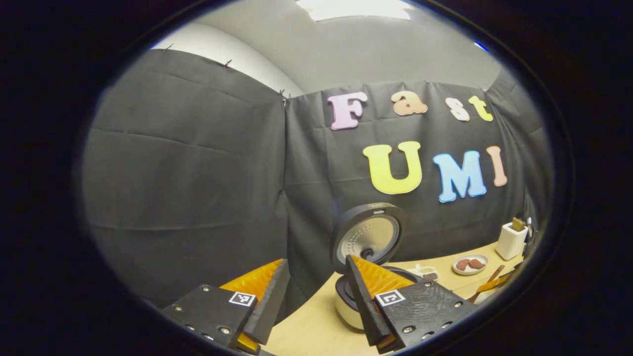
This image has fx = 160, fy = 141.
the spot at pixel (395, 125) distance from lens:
0.87 m
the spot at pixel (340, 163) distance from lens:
0.94 m
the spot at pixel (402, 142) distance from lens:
0.82 m
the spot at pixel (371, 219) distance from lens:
0.38 m
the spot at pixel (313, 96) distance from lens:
1.16 m
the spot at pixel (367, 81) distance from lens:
2.38 m
